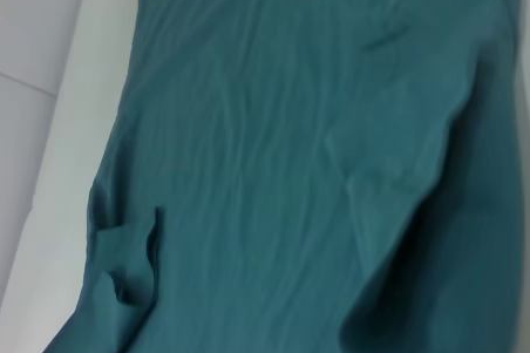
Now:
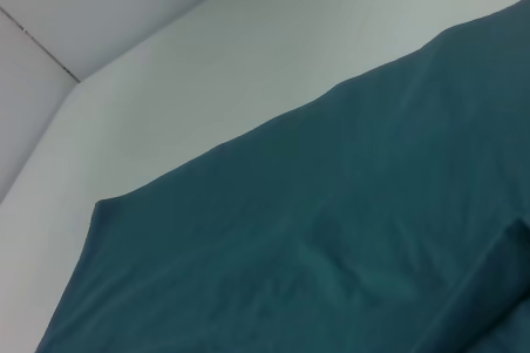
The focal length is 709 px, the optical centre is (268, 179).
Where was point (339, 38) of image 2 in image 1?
out of view
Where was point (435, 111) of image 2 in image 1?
out of view
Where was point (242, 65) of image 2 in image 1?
out of view
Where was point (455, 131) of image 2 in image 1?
out of view
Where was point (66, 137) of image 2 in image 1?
out of view
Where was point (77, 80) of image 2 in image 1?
out of view
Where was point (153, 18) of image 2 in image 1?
out of view
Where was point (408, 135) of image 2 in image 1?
out of view
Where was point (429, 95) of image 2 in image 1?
out of view
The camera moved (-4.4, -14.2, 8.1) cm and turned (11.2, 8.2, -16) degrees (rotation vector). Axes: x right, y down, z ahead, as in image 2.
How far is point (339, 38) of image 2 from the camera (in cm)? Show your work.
In image 1: out of view, so can't triangulate
Estimated depth ~ 66.9 cm
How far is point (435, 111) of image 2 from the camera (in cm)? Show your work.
In image 1: out of view, so can't triangulate
Estimated depth ~ 48.6 cm
